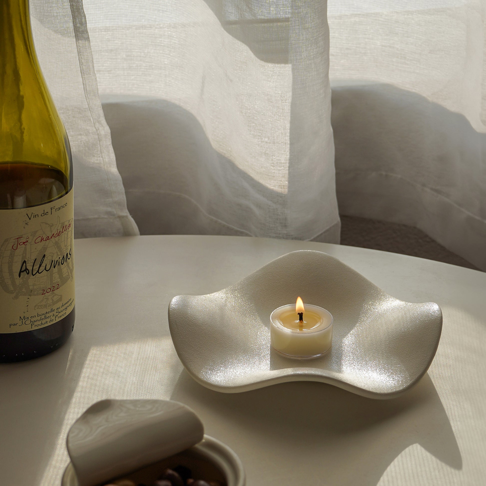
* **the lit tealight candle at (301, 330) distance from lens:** 51.5 centimetres
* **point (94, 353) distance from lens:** 54.5 centimetres
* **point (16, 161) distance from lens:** 55.2 centimetres
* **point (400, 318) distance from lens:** 53.0 centimetres
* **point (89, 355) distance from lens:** 54.3 centimetres
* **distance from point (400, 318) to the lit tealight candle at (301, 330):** 6.6 centimetres
